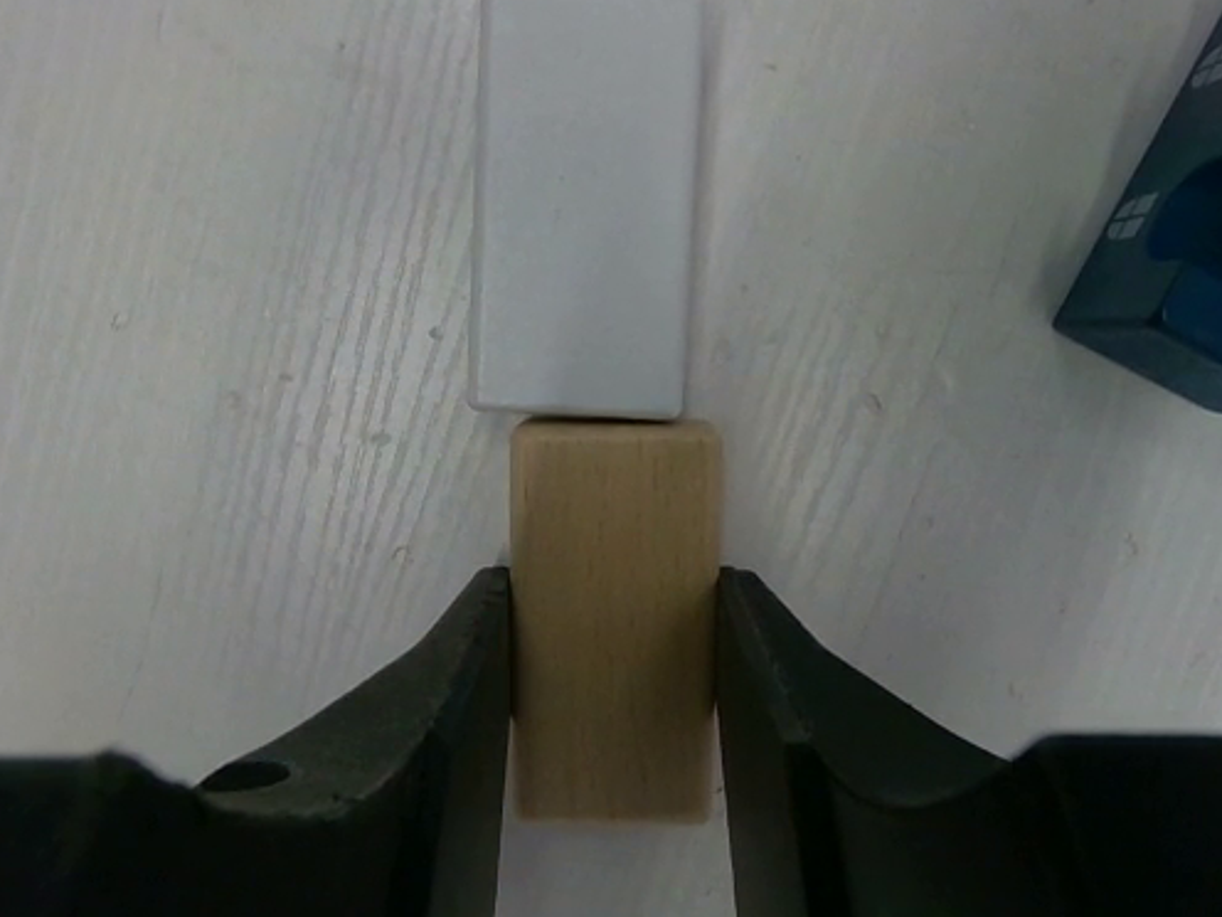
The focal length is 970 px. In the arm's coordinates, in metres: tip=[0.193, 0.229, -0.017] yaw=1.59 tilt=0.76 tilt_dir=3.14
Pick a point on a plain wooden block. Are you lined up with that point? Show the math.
Plain wooden block: at (614, 496)
Where the gripper would land if lowered straight down: (621, 565)
Error right in the image ≈ -0.001 m
Error up in the image ≈ 0.014 m
Image right, in the arm's axes = (cos(yaw), sin(yaw)) = (cos(1.59), sin(1.59)) = (-0.019, 1.000)
Image up, in the arm's axes = (-sin(yaw), cos(yaw)) = (-1.000, -0.019)
Move = error right * image right + error up * image up = -0.001 * (-0.019, 1.000) + 0.014 * (-1.000, -0.019) = (-0.014, -0.001) m
Target = tip + move = (0.193, 0.229) + (-0.014, -0.001) = (0.179, 0.228) m
Length of the move = sqrt((-0.014)^2 + (-0.001)^2) = 0.014 m
Lined up (within 0.02 m)? 0.014 < 0.02, so yes
